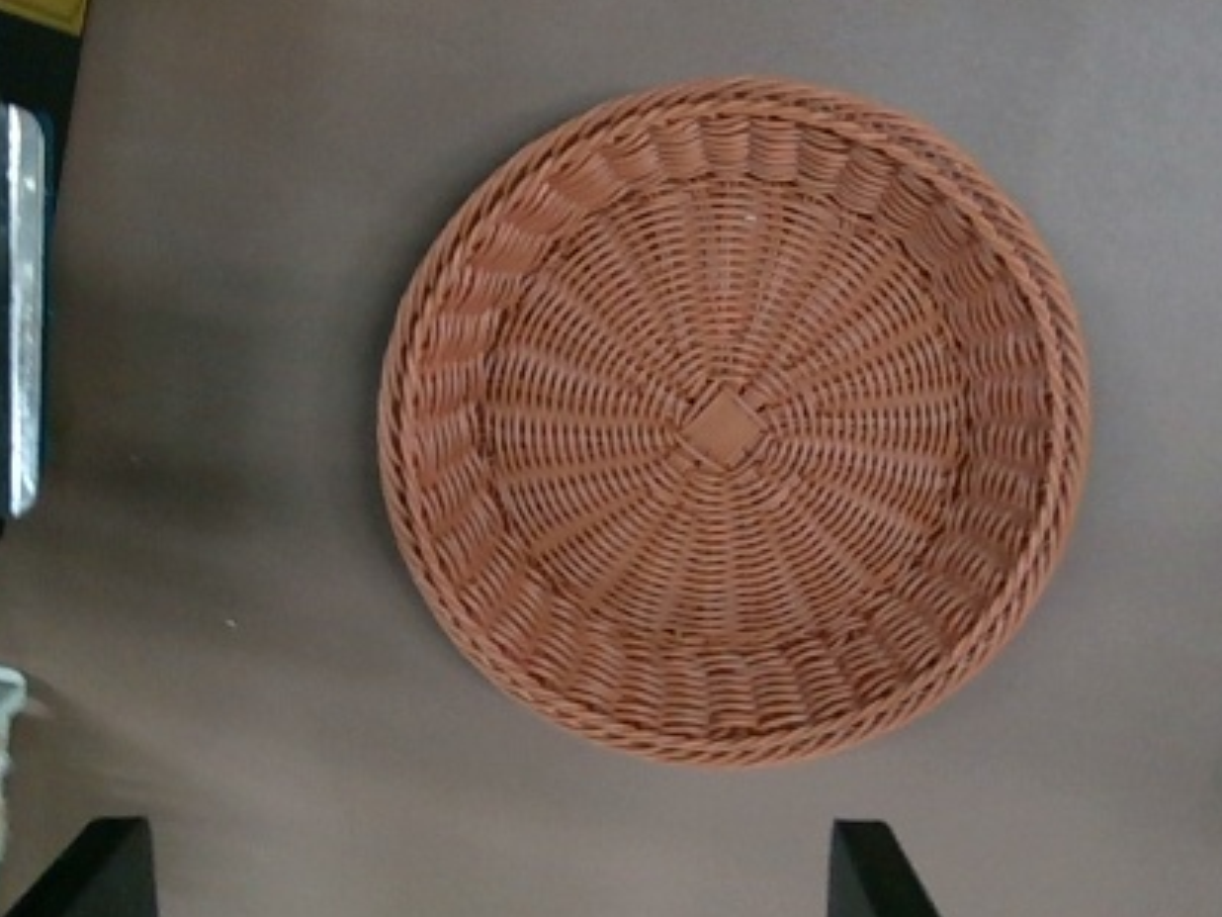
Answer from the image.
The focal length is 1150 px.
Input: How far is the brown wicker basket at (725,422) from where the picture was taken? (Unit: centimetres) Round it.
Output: 52
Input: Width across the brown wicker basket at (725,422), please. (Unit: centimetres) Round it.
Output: 29
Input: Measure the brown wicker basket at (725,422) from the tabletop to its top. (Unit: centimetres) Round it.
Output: 6
